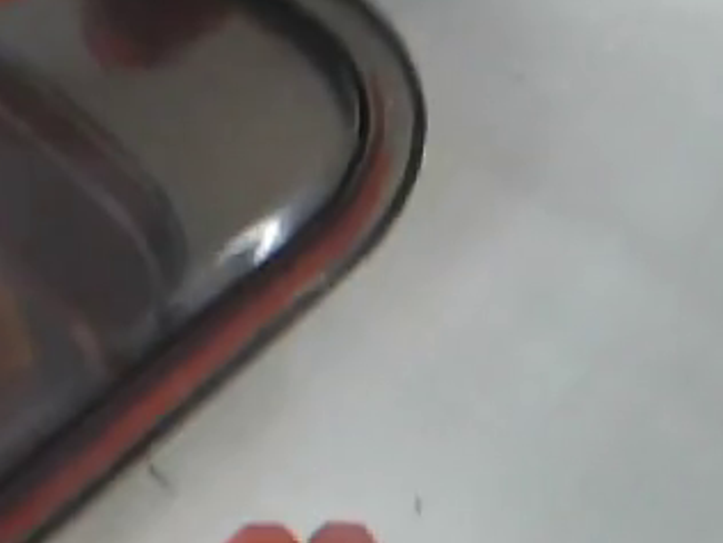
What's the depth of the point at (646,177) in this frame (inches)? 13.5 inches
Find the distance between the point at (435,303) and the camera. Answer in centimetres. 30.2 centimetres
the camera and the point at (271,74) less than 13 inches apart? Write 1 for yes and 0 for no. 1
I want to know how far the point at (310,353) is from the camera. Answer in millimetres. 286 millimetres
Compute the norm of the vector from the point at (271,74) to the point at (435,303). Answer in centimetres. 8.4 centimetres
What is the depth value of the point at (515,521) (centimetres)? 27.3 centimetres
